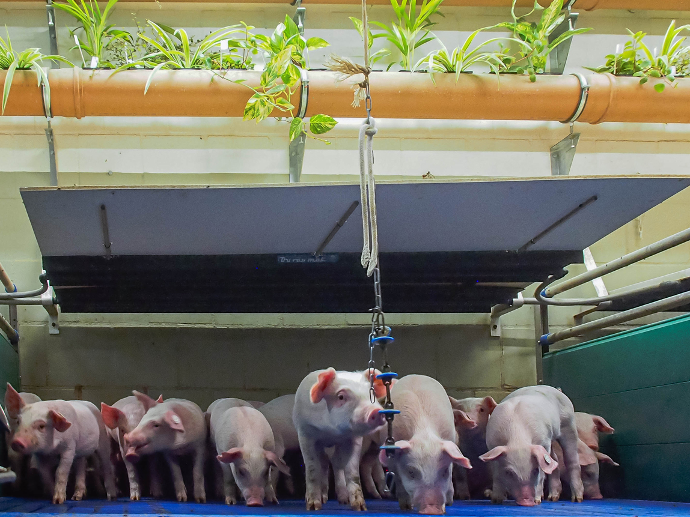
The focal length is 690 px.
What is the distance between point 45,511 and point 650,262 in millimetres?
4600

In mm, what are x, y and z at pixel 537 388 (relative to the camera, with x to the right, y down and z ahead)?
(1136, 765, 4030)

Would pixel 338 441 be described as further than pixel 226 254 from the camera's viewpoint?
No

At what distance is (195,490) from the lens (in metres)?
3.67

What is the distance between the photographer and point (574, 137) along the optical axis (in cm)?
528

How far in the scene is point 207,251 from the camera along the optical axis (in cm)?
374

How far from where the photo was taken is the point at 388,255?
3914mm

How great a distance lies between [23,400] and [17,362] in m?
1.28

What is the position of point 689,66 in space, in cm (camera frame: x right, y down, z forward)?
(286, -160, 567)

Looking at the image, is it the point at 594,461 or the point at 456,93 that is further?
the point at 456,93

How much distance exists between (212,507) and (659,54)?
4.77 meters

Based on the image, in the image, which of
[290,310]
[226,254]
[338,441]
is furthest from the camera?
[290,310]

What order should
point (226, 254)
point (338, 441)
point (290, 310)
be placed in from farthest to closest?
point (290, 310), point (226, 254), point (338, 441)

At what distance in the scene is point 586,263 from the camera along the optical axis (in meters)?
5.15

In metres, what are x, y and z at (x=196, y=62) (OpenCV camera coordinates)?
(-1.05, -1.39, 4.88)

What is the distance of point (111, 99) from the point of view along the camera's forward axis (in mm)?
4661

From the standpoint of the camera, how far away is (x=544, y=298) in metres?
4.71

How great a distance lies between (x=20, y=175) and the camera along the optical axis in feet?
16.7

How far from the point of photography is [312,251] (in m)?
3.80

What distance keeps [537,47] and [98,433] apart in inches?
158

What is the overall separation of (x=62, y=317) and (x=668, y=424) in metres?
3.98

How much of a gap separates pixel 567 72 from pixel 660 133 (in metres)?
0.91

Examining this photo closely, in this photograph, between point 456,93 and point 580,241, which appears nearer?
point 580,241
